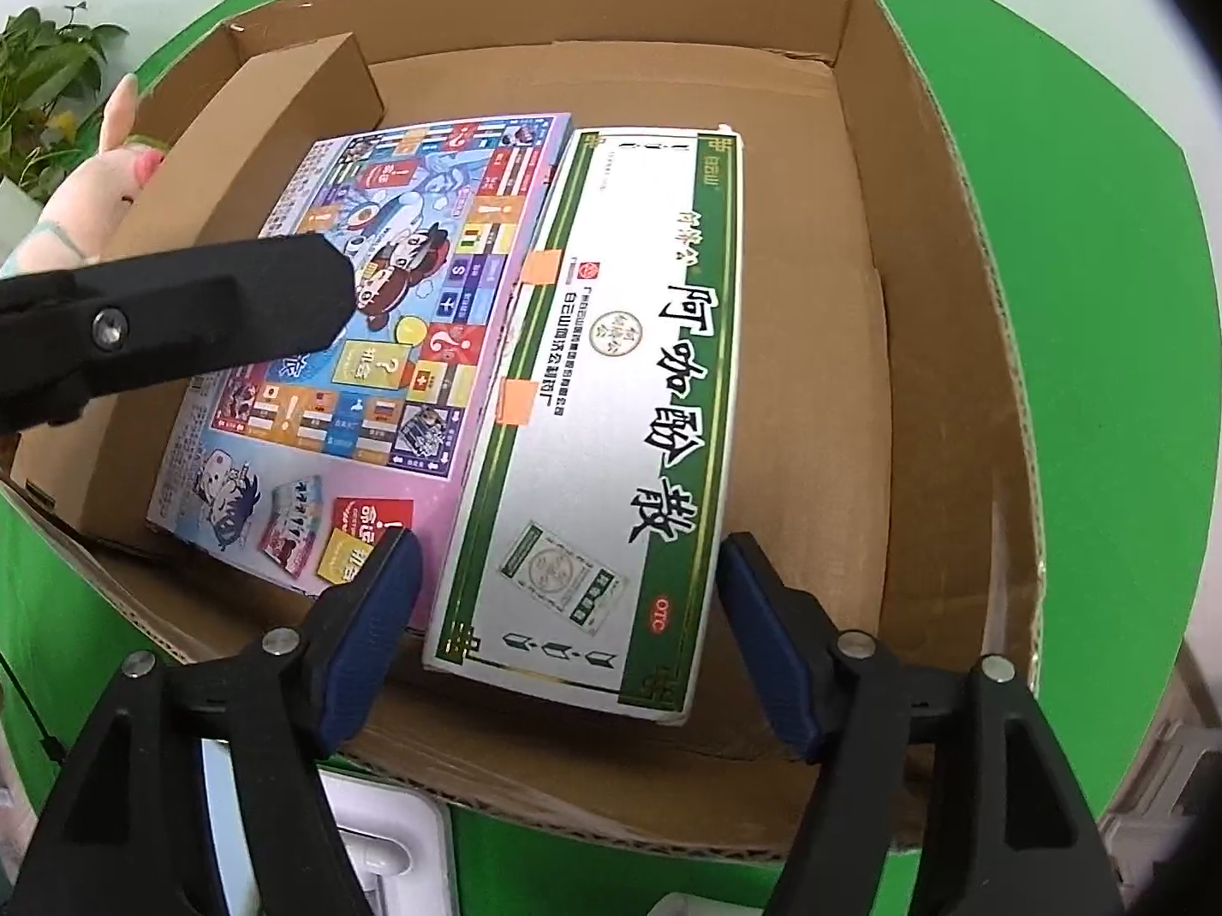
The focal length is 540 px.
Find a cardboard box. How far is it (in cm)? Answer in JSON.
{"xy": [879, 458], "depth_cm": 14.9}
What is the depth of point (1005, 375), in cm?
8.8
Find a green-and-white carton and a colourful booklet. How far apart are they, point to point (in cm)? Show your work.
Green-and-white carton: at (575, 581), depth ≈ 11.4 cm
Colourful booklet: at (289, 461), depth ≈ 14.2 cm
Offset in the image plane ≈ 8.6 cm
Depth offset = 14.2 − 11.4 = 2.8 cm
Total distance = √(offset in the image plane² + depth offset²) = √(8.6² + 2.8²) = 9.0 cm
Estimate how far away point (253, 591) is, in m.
0.16
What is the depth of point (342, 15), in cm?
27.2
